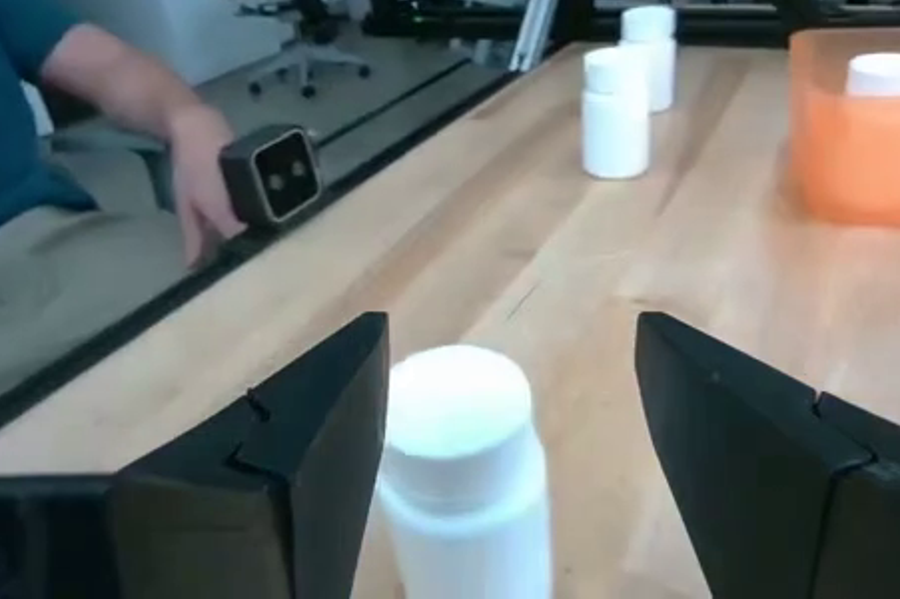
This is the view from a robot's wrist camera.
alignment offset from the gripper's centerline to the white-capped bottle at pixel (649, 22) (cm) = 11.8 to the right, 3.5 up
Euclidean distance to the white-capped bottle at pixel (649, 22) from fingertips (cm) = 39.7
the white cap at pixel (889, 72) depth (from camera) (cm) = 29.8
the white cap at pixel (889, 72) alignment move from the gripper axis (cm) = 18.5 to the right, 2.1 up
